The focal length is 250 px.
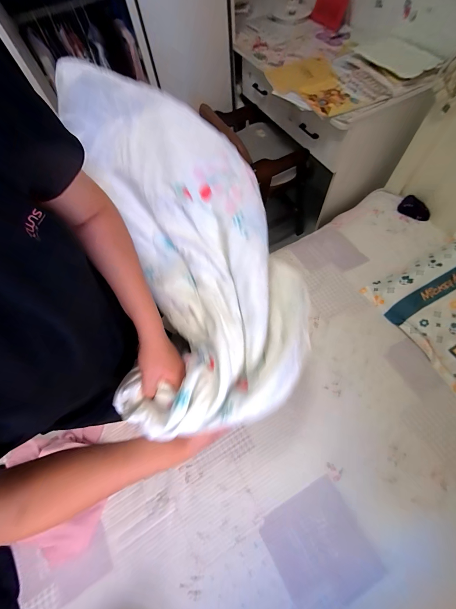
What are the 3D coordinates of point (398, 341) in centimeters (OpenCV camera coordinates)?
(60.1, 12.9, 86.4)

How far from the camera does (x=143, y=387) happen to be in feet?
1.364

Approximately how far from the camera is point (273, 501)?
0.710 metres

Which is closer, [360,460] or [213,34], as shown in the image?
[360,460]

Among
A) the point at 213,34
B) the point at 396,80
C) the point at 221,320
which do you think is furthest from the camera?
the point at 213,34

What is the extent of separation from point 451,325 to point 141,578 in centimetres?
119.4

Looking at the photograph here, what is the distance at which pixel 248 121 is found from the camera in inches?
49.26

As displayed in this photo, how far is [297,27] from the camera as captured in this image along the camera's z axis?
3.763ft

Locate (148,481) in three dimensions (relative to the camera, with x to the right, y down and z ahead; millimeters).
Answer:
(-243, 543, 752)

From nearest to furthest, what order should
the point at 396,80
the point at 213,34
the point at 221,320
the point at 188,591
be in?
1. the point at 221,320
2. the point at 188,591
3. the point at 396,80
4. the point at 213,34

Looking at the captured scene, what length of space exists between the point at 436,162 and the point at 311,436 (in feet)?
3.556

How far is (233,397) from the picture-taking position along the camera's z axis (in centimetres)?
40.0

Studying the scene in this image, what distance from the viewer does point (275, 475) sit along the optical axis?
2.398 ft

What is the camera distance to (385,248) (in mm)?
993

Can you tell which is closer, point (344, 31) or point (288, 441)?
point (288, 441)

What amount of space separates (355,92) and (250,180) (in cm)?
83.7

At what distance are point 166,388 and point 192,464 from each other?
490 mm

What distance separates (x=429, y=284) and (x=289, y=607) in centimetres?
102.4

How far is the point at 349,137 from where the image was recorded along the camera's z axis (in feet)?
2.907

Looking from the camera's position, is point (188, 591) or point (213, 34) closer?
point (188, 591)

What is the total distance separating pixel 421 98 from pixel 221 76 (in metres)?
0.836

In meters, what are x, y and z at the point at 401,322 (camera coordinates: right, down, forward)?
(0.621, 0.064, 0.876)

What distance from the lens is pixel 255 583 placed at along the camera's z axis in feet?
2.075
